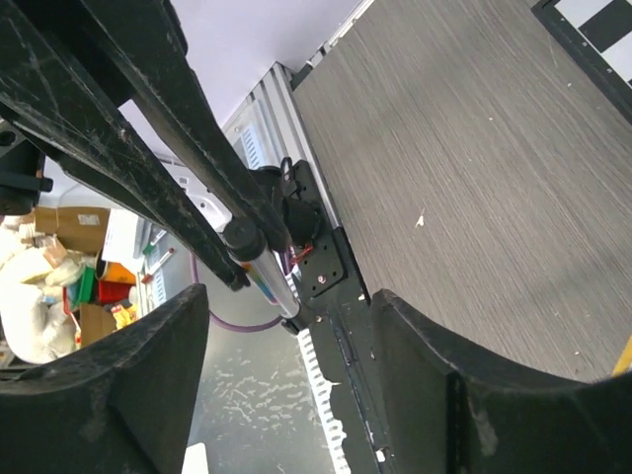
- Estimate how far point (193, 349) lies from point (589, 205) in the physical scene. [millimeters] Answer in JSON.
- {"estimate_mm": 374}
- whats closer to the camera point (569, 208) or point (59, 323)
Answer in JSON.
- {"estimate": "point (569, 208)"}
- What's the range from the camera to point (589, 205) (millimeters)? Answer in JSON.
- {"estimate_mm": 374}
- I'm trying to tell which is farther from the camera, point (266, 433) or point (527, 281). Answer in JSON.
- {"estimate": "point (266, 433)"}
